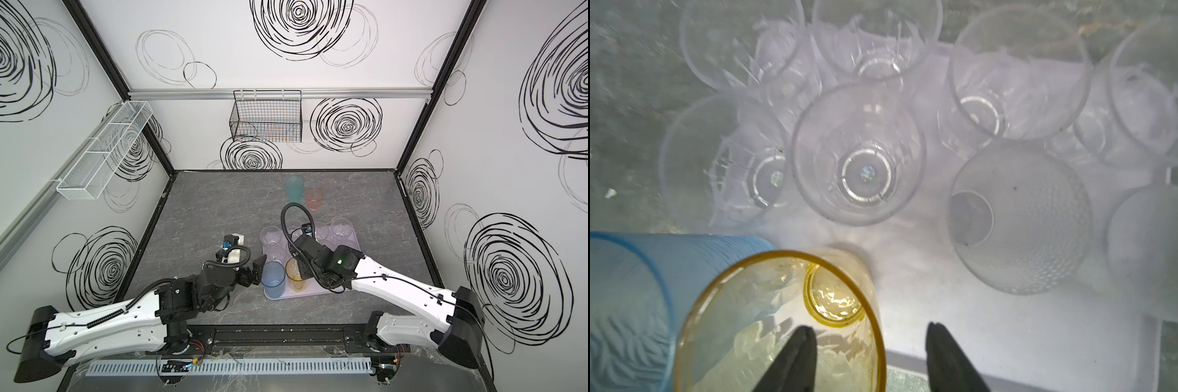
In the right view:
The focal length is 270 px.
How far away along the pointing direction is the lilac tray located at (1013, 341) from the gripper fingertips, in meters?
0.084 m
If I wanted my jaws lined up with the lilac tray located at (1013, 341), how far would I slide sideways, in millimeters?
123 mm to the right
